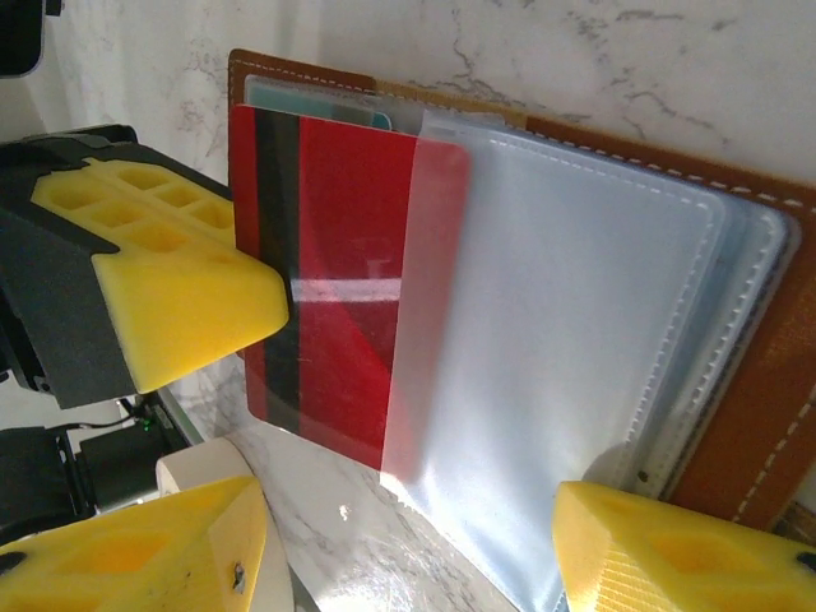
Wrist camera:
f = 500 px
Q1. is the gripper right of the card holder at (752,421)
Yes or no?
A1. no

